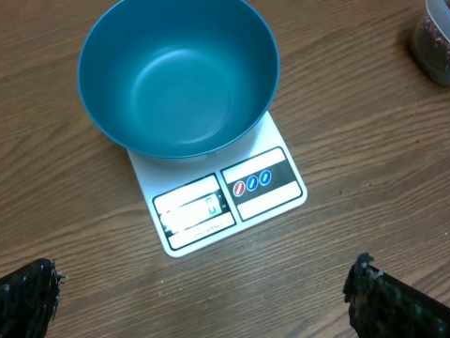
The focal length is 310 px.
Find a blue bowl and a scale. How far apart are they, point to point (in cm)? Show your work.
Blue bowl: at (179, 64), depth ≈ 31.6 cm
Scale: at (220, 192), depth ≈ 30.0 cm
Difference across the image ≈ 13.8 cm
Depth difference = 31.6 − 30.0 = 1.6 cm
Total distance = √(difference across the image² + depth difference²) = √(13.8² + 1.6²) = 13.9 cm
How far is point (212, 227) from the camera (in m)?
0.294
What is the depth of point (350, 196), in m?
0.315
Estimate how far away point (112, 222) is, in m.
0.314
